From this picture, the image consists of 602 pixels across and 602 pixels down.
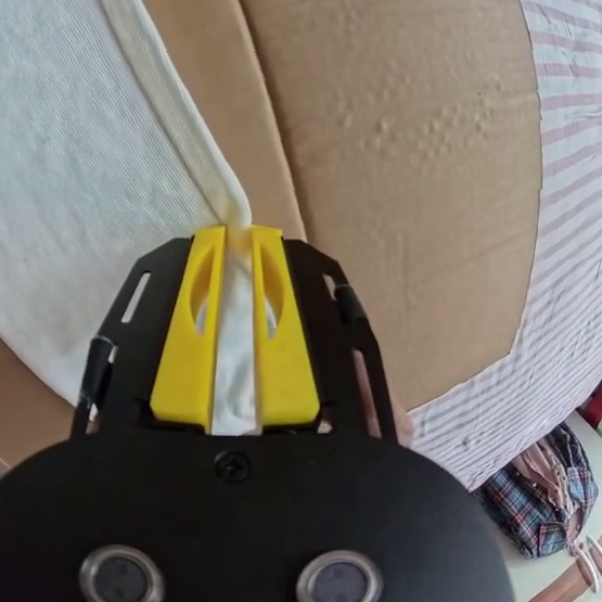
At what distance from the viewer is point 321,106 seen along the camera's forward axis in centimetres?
17.1

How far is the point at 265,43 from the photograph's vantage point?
13.9 centimetres

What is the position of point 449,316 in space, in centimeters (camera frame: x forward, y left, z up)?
(31.9, -16.1, -2.2)

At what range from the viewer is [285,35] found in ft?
0.450

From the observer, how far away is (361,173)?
0.205m

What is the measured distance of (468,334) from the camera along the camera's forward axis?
0.351m

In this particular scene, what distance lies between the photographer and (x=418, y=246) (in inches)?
10.06

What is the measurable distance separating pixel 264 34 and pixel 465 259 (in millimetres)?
264

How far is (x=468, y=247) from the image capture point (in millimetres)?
276

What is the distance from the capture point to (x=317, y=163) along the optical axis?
0.628ft

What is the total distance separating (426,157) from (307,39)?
12.6cm

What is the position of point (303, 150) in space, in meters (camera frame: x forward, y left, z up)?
(0.183, -0.004, 0.097)

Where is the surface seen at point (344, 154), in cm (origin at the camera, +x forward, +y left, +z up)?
(19.4, -3.3, 9.8)

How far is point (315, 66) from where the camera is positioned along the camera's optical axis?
155 mm
